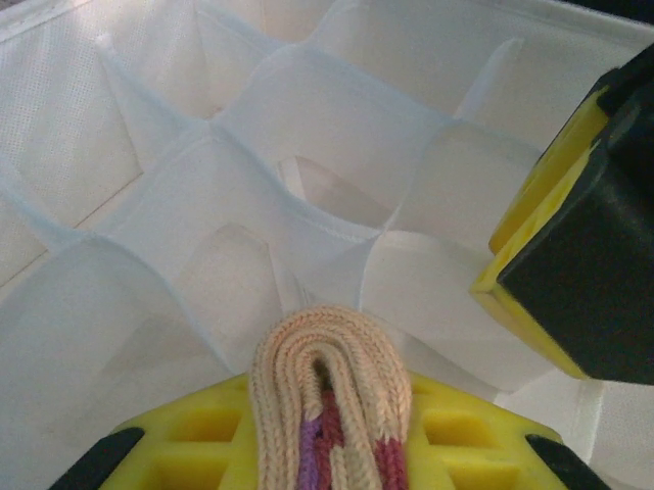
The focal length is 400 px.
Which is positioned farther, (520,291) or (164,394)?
(164,394)

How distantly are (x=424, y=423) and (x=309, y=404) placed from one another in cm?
2.1

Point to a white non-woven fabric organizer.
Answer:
[337, 134]

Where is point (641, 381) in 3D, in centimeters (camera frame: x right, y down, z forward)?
(7.4, 3.2, 9.3)

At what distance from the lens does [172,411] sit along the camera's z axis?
6.9cm

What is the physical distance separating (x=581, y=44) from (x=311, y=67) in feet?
0.405

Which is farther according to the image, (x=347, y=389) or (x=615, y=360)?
(x=615, y=360)

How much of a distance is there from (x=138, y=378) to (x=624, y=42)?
266 mm

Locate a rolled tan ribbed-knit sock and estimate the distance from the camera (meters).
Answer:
[329,379], 0.066 meters

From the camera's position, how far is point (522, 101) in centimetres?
19.8

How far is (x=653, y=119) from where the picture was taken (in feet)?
0.229

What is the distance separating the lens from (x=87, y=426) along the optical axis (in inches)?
6.82

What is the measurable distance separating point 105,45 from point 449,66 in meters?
0.168

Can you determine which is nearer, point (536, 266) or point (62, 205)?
point (536, 266)

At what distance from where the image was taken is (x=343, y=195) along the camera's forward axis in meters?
0.247

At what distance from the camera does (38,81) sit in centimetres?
16.9

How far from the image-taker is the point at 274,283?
0.214 m

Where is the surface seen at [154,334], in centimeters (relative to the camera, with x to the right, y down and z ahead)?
(-8.5, 4.5, 19.7)

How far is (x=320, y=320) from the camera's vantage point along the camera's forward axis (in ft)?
0.238
